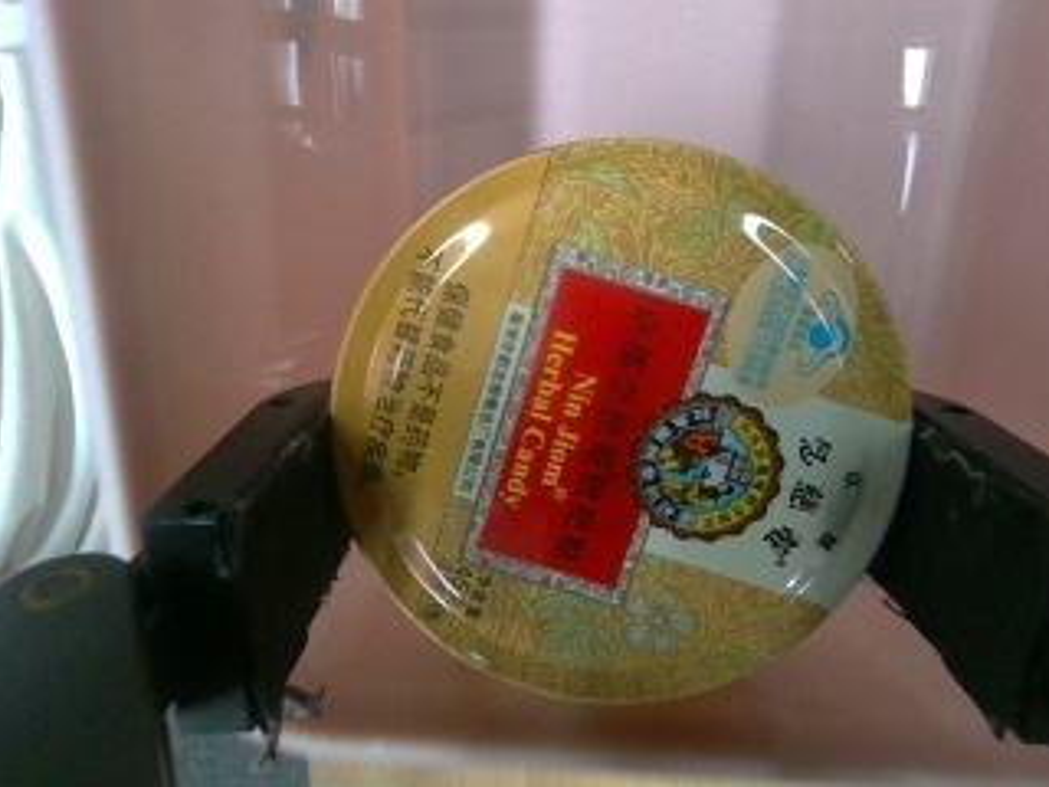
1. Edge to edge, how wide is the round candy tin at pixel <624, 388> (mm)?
Looks like 67 mm.
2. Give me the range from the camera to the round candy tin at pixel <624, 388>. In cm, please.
8.1 cm from the camera.
